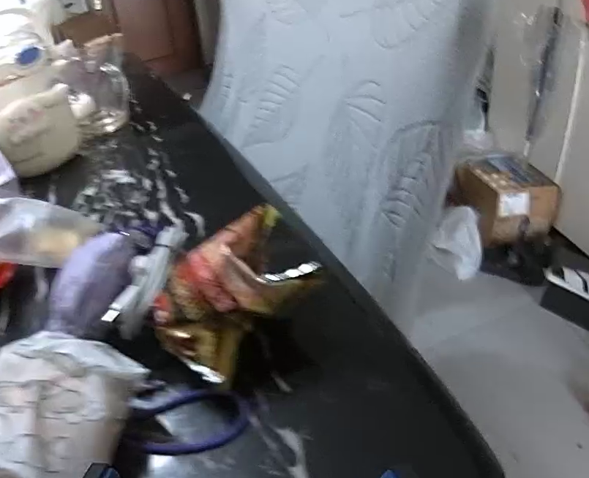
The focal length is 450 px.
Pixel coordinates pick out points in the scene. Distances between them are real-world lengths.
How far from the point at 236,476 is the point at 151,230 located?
8.06 inches

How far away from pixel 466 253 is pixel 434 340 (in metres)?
0.363

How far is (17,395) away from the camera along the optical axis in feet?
0.475

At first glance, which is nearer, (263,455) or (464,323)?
(263,455)

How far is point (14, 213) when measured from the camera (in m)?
0.270

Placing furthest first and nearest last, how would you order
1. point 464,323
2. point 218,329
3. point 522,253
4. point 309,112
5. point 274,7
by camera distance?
point 522,253 → point 464,323 → point 274,7 → point 309,112 → point 218,329

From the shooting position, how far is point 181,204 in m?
0.347

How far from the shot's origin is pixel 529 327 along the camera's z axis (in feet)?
3.944

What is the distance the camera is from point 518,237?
4.784 feet

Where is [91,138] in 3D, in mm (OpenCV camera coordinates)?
(-244, -136, 513)

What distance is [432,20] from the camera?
343 mm

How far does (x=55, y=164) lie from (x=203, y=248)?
1.086 feet

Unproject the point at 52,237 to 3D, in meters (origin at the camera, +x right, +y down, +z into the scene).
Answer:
(-0.159, -0.007, 0.271)

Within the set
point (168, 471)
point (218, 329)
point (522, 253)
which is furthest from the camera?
point (522, 253)

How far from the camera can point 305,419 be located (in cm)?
18.4

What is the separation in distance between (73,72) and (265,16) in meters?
0.258

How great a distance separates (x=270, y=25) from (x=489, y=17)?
0.328 meters

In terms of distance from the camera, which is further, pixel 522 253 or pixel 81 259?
pixel 522 253

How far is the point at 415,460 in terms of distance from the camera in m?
0.166

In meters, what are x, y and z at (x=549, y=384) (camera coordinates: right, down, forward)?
(0.695, 0.345, 1.027)

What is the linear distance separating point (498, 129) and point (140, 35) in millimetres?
3190

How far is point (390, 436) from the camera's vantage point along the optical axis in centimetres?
17.6

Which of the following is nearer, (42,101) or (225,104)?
(42,101)
